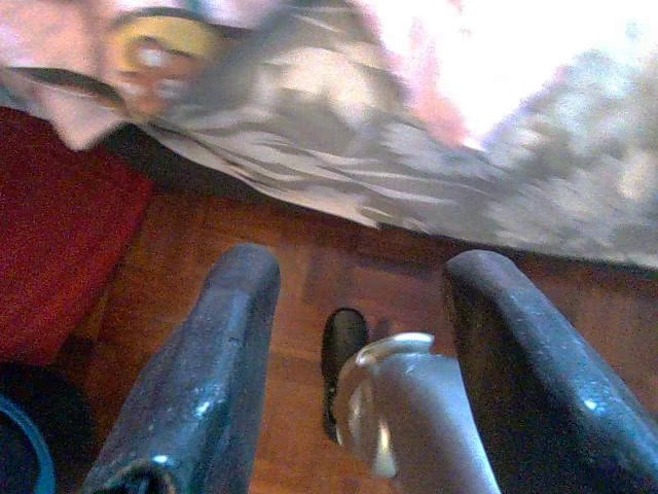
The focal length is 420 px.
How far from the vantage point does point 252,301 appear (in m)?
0.075

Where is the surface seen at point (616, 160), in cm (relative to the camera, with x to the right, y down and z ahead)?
(18.4, -5.7, 26.4)

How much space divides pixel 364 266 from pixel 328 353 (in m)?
0.152

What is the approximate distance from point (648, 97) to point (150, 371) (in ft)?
0.973

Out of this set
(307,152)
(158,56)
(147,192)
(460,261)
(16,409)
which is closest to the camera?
(460,261)

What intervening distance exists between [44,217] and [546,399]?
0.568 m

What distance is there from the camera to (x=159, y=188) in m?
0.700

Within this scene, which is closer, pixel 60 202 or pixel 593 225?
pixel 593 225

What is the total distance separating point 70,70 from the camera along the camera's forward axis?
23.3cm

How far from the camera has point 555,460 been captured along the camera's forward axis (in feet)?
0.194

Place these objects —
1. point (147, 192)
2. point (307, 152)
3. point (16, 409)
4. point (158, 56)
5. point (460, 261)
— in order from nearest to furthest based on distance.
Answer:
point (460, 261) < point (158, 56) < point (307, 152) < point (16, 409) < point (147, 192)

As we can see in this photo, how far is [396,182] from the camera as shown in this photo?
0.346 meters

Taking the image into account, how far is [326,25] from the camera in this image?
0.763ft

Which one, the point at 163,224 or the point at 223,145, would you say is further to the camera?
the point at 163,224

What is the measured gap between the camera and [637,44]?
0.232 metres

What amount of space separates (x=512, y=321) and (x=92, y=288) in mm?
669

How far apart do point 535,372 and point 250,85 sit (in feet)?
0.862

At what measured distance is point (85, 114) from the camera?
27.3cm

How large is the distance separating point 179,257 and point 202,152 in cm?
33.9

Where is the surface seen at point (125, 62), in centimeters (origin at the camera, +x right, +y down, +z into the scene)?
(-11.4, -10.3, 22.6)

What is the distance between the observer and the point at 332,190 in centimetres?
40.3

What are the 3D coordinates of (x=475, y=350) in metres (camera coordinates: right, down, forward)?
(0.030, 0.022, 0.087)

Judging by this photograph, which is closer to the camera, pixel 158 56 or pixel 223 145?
pixel 158 56
